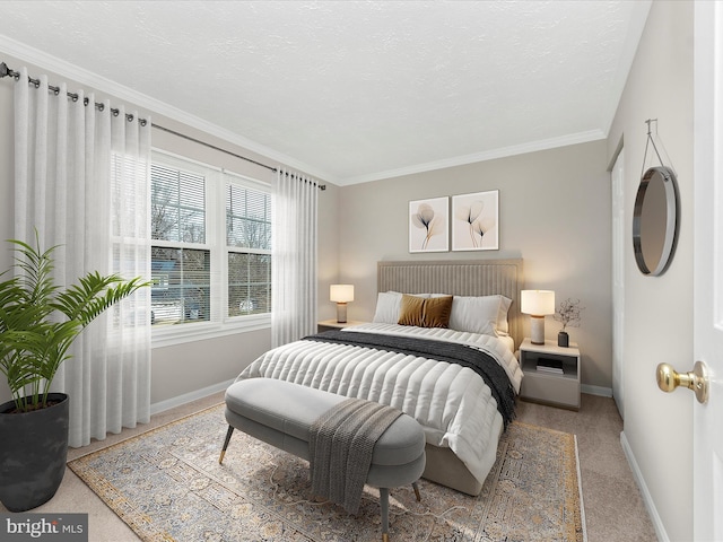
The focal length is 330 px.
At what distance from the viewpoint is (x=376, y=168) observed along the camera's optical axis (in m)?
4.54

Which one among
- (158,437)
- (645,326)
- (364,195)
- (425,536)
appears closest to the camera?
(425,536)

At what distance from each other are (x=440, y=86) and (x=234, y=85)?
5.22ft

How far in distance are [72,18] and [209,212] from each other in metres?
1.73

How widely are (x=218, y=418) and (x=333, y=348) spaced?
1176 mm

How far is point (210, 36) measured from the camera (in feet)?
6.80

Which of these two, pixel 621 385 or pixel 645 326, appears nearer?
pixel 645 326

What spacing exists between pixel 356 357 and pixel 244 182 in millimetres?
2449

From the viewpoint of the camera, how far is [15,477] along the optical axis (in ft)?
5.62

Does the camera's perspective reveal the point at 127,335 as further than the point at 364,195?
No

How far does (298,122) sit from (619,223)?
120 inches

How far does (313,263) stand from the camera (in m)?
4.47

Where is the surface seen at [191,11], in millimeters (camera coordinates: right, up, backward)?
(-961, 1466, -1881)

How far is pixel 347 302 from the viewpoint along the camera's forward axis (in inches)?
183

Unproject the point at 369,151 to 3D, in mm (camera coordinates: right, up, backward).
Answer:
(100, 1405, -3922)

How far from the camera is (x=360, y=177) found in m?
4.87

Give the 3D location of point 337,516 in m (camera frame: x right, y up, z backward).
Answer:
(-0.12, -1.25, -1.69)

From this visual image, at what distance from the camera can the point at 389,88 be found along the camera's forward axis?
8.49 feet

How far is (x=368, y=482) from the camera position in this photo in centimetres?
154

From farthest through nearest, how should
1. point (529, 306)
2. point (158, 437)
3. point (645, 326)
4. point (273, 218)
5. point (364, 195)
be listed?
point (364, 195), point (273, 218), point (529, 306), point (158, 437), point (645, 326)

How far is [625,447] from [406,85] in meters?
3.03

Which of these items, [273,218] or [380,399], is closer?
[380,399]

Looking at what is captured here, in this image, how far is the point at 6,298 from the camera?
183 centimetres
